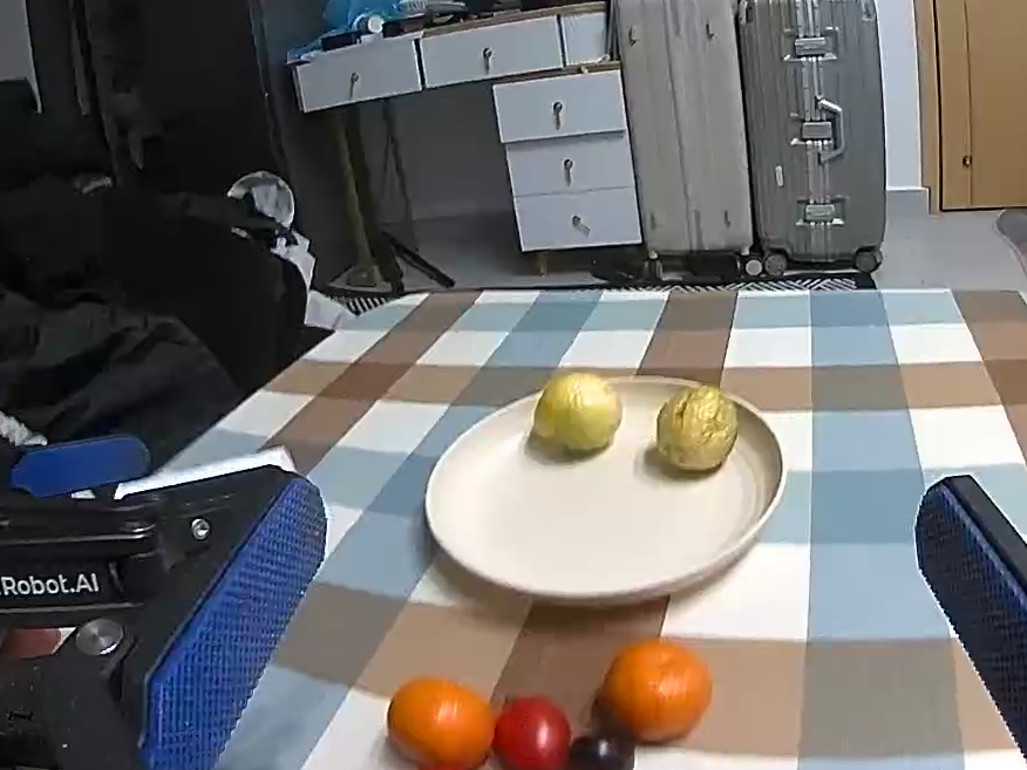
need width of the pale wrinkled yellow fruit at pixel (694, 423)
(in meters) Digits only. 0.046
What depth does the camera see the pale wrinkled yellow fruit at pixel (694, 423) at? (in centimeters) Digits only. 39.5
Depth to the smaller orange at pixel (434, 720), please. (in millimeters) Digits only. 225
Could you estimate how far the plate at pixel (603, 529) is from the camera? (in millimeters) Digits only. 373
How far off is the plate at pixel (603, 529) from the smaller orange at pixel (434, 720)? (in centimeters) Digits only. 16.2
